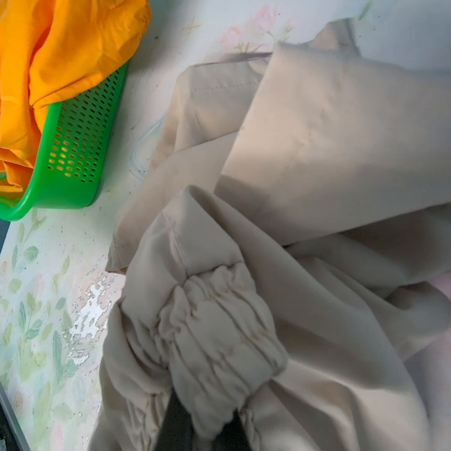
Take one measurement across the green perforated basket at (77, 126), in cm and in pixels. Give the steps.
Physical size ≈ 10.9 cm
Edge pixels: (44, 127), (87, 205)
Apparent size = √((87 − 44)² + (205 − 127)²) = 89 px
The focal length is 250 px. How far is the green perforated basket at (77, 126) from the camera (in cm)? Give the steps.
Distance from the camera = focal length × physical size ÷ apparent size = 250 × 10.9 ÷ 89 = 30.6 cm
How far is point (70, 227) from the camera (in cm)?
39.6
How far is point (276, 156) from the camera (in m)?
0.107
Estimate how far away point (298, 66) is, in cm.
9.2
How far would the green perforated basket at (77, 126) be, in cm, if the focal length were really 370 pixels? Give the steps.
Distance from the camera = focal length × physical size ÷ apparent size = 370 × 10.9 ÷ 89 = 45.3 cm
